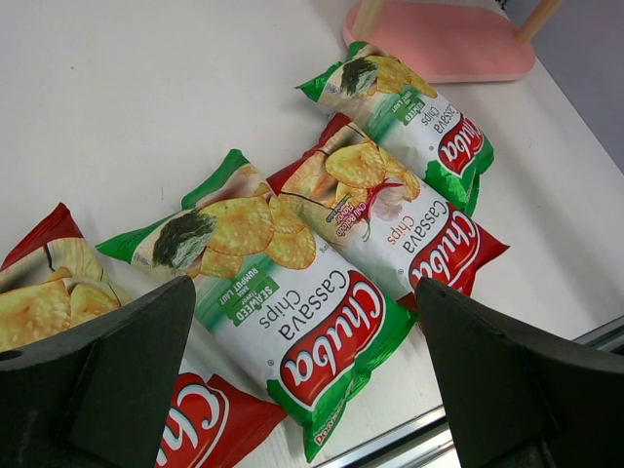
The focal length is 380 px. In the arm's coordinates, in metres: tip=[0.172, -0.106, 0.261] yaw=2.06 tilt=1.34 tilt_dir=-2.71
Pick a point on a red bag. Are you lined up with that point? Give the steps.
Red bag: pixel (217, 423)
Going straight down, the gripper lands at: (249, 363)
Gap right in the image: about -0.021 m
Gap up in the image: about -0.046 m
Image right, in the arm's axes = (cos(yaw), sin(yaw)) = (cos(2.06), sin(2.06)) = (-0.470, 0.883)
Image up, in the arm's axes = (-sin(yaw), cos(yaw)) = (-0.883, -0.470)
Move = gap right * image right + gap up * image up = -0.021 * (-0.470, 0.883) + (-0.046) * (-0.883, -0.470) = (0.050, 0.003) m
Goal = tip + move = (0.172, -0.106) + (0.050, 0.003) = (0.222, -0.103) m
Length of the move = sqrt(0.050^2 + 0.003^2) = 0.050 m
Lined up (within 0.02 m)? 0.050 >= 0.02, so no
